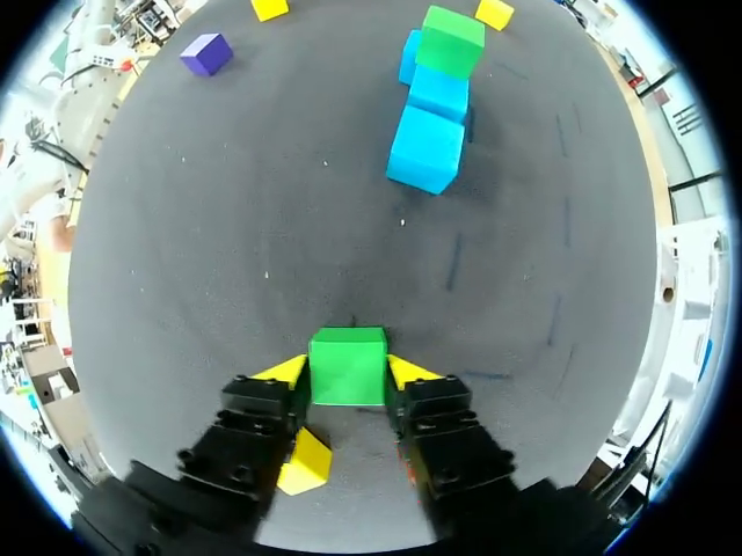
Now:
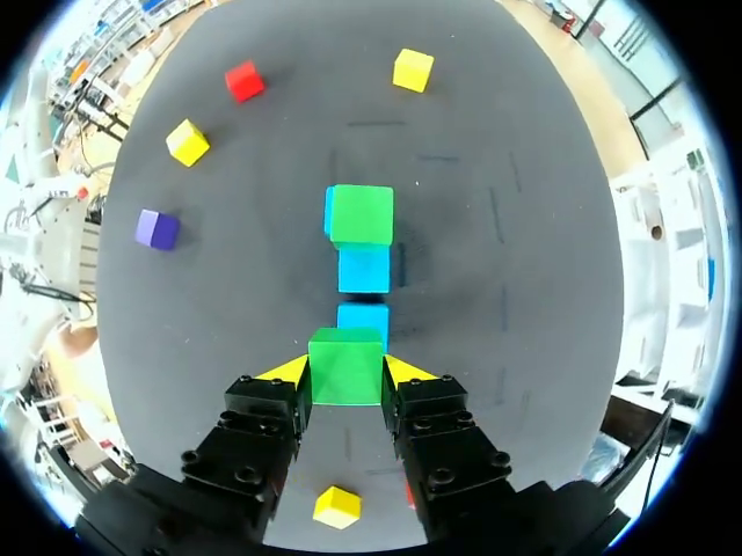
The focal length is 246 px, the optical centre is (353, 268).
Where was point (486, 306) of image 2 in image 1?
[550, 205]
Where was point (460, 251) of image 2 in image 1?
[527, 141]
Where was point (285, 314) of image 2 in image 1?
[321, 132]
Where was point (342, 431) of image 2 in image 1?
[342, 318]
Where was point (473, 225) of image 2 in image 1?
[539, 128]
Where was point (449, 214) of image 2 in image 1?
[517, 109]
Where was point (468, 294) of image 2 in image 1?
[534, 184]
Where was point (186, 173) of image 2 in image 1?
[257, 25]
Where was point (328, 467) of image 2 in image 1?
hidden
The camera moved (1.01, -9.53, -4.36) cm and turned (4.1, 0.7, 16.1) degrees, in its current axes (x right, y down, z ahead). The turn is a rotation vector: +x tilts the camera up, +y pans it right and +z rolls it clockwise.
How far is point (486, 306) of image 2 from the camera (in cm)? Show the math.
In image 1: (550, 205)
Lens distortion: too large to triangulate
Depth by eye ~ 16.7 cm
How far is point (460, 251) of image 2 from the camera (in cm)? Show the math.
In image 1: (527, 141)
Lens distortion: too large to triangulate
Depth by eye ~ 17.2 cm
